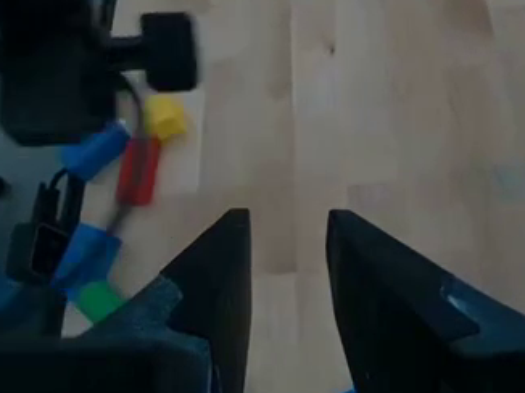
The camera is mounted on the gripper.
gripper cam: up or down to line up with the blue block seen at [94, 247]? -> Down.
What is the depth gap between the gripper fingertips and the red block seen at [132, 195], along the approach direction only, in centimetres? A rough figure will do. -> 32 cm.
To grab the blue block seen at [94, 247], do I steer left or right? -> Left.
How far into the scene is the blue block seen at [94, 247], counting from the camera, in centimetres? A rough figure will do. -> 43 cm.
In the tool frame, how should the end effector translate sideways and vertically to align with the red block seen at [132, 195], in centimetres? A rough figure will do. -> 11 cm left, 15 cm down.
